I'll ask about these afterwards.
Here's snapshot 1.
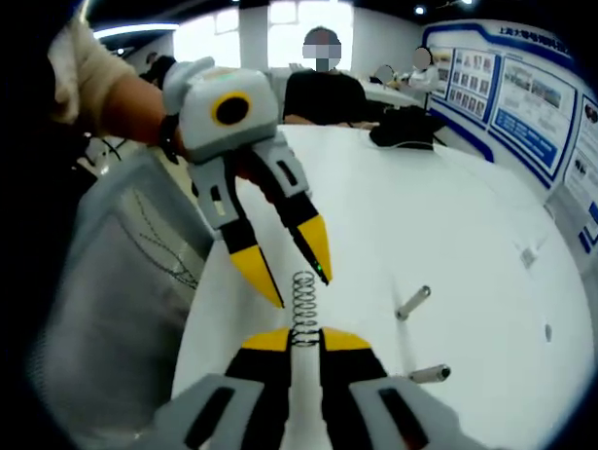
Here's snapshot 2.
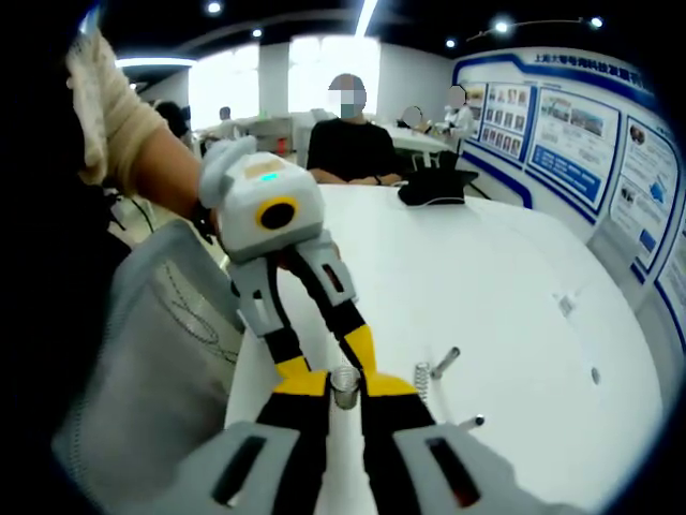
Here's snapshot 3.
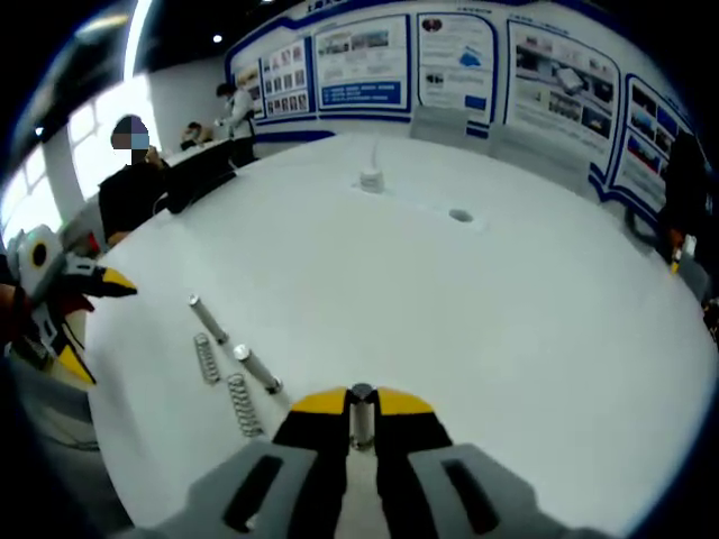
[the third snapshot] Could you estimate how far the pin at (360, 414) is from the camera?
The depth is 11.7 cm.
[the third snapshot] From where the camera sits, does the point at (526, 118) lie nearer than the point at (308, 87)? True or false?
true
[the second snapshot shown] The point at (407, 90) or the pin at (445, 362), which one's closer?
The pin at (445, 362) is nearer.
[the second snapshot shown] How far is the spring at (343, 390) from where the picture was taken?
Somewhere near 11.0 cm.
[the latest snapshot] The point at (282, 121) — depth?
It's about 275.4 cm away.
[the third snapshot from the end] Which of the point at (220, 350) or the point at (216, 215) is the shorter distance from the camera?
I'd say the point at (216, 215).
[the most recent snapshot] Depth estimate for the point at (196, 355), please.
17.9 cm.
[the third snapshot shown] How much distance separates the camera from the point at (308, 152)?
It's 70.7 cm away.
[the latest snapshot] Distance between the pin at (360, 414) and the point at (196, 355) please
My estimate is 17.3 cm.
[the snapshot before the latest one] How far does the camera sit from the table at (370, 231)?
Roughly 46.8 cm from the viewpoint.
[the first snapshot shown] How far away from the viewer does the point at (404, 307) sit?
Estimated at 18.0 cm.
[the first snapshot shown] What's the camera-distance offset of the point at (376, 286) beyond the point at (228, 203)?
Roughly 7.7 cm.
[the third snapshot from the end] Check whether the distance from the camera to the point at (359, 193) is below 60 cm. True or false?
true
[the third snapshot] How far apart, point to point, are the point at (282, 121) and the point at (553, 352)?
It's about 374.5 cm.
